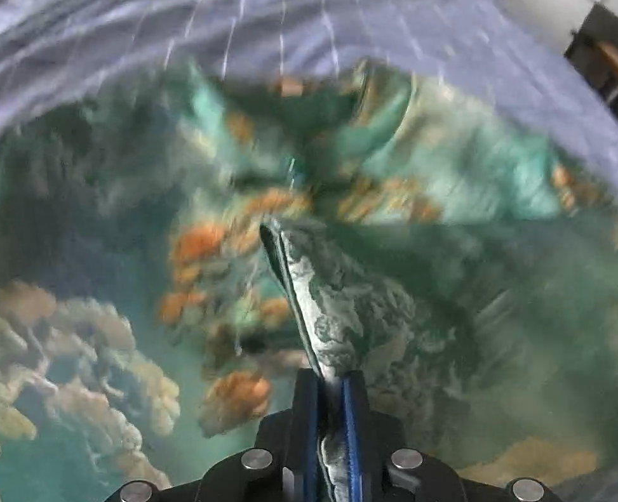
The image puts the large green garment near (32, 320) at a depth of 140 mm.
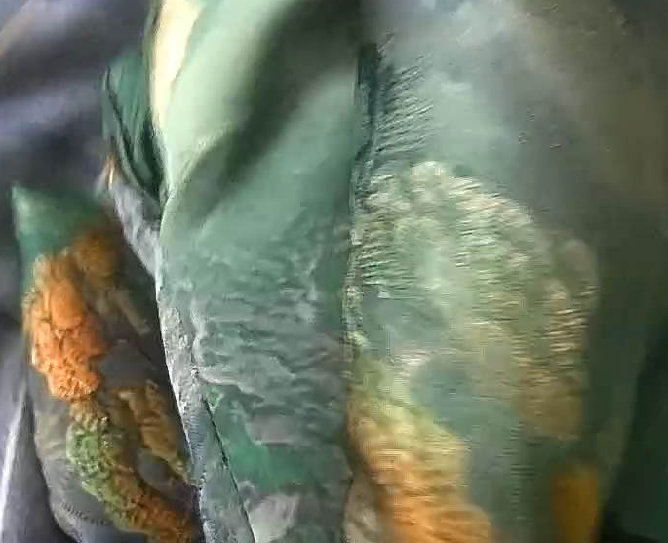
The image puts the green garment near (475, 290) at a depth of 72 mm.
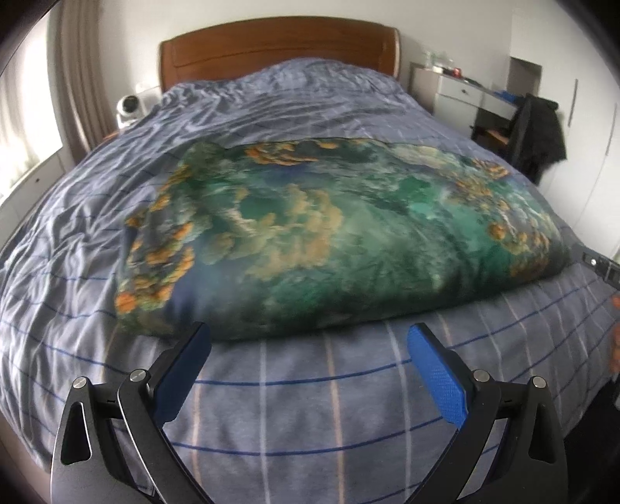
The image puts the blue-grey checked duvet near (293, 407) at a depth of 133 mm.
